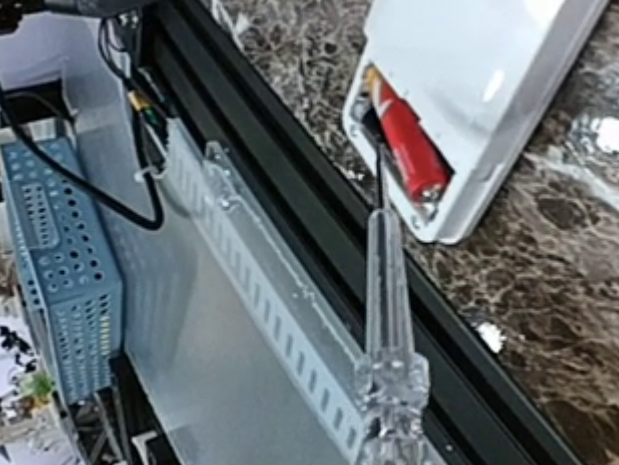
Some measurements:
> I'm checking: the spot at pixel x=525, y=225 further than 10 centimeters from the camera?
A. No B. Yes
B
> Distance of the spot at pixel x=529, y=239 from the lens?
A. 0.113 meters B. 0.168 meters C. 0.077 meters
B
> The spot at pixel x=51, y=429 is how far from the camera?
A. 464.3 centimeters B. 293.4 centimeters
B
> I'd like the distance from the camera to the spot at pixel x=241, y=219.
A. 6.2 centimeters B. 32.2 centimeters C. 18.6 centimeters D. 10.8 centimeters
B
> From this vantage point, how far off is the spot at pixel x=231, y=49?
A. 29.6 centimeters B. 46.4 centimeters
A
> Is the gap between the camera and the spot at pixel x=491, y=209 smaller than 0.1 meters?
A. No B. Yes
A
